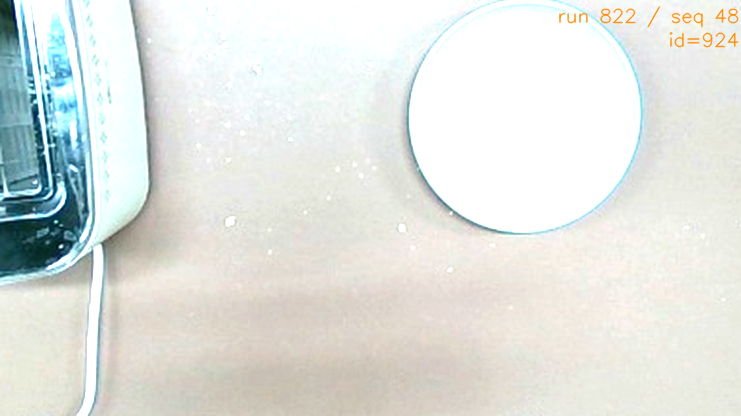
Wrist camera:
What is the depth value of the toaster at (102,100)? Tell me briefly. Seen from the camera, the toaster at (102,100) lies at a depth of 51.1 cm.
